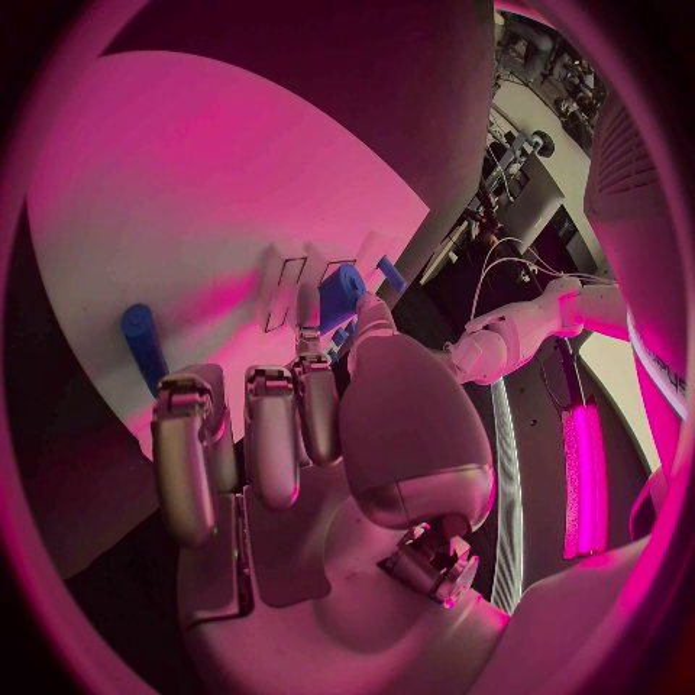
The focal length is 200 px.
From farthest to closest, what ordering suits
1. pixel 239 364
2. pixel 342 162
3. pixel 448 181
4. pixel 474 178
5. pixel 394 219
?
1. pixel 474 178
2. pixel 448 181
3. pixel 394 219
4. pixel 239 364
5. pixel 342 162

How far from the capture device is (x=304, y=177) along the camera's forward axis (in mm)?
85

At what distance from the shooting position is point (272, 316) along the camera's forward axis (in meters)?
0.130

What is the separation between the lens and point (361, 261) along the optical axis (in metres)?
0.192

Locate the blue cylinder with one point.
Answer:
(141, 340)

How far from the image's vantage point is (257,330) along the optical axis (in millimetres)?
146

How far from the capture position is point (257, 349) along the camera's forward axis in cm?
16.5

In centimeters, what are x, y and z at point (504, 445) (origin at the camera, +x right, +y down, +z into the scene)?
(203.9, 98.8, 182.6)

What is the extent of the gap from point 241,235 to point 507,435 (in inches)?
116.82

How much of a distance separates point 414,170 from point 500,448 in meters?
2.828

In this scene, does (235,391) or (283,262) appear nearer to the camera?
(283,262)

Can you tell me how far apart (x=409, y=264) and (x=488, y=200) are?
526mm

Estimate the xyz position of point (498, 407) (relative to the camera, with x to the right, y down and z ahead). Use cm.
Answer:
(230.0, 71.4, 226.8)

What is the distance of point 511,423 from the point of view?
1894 millimetres

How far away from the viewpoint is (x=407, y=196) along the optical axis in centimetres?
18.0

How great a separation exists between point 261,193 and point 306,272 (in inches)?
2.12

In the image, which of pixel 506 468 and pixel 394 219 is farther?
pixel 506 468

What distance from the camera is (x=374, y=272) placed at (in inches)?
9.88
